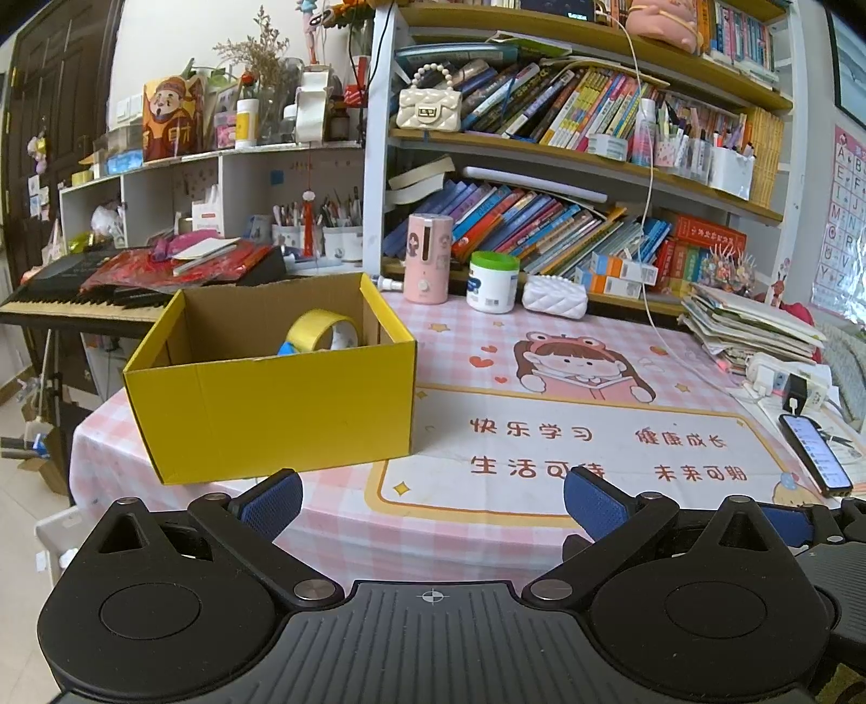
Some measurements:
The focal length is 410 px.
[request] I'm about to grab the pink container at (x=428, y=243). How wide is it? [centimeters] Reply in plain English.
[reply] Maybe 8.1 cm.
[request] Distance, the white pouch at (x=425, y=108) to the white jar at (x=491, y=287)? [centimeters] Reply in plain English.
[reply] 37.7 cm or so.
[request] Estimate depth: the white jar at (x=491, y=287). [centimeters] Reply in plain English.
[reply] Estimated at 71.0 cm.
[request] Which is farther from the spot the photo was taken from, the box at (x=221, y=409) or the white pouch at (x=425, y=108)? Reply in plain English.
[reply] That would be the white pouch.
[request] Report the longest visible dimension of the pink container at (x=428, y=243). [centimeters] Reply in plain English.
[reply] 16.7 cm, roughly.
